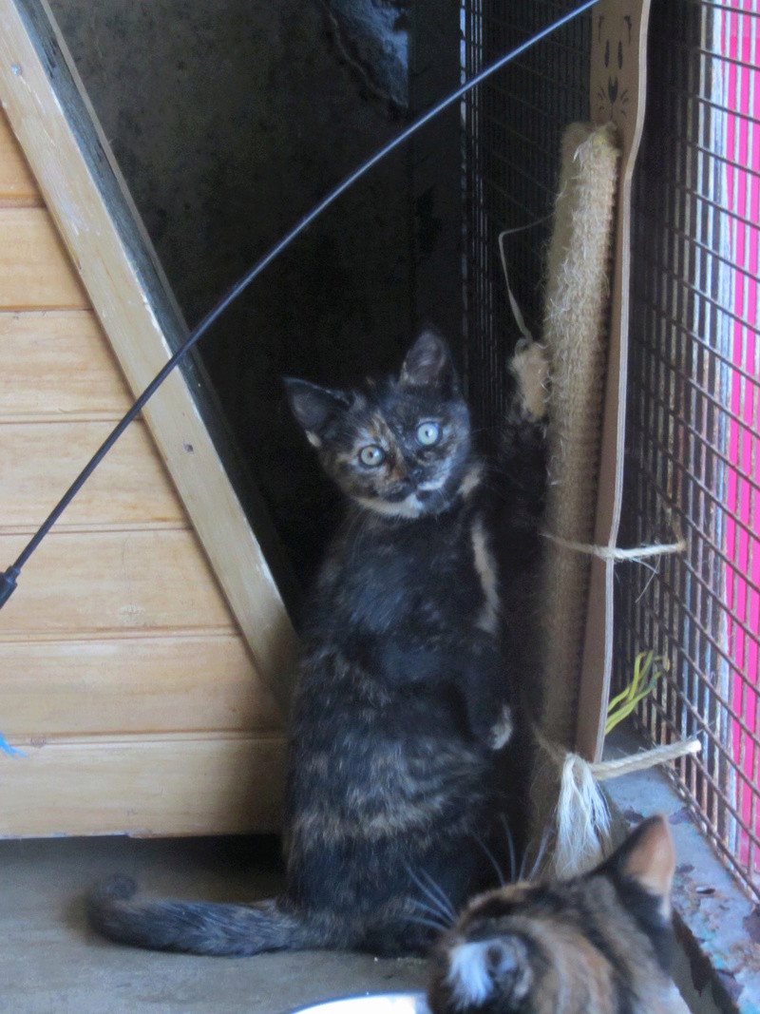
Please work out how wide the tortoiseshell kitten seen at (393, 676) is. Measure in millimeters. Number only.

113

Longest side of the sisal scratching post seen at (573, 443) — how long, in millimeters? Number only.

354

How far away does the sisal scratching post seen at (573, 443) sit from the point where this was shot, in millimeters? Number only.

781

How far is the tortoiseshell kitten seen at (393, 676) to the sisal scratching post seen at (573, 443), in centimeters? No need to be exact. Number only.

16

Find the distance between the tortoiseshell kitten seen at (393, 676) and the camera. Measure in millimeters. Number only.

838

